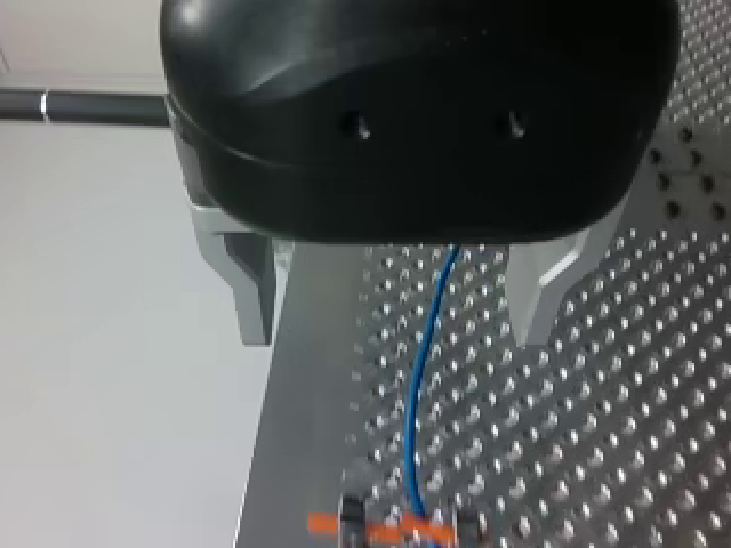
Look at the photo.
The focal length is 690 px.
Q1. The surface at (510, 387) vs the surface at (53, 37): is the first one farther from the camera?
A1. No

Q2. Which is at a greater distance from the camera, the surface at (53, 498) or the surface at (53, 357)?
A2. The surface at (53, 357)

Q3. Depth to the surface at (348, 327), please.
A3. Approx. 41.2 centimetres

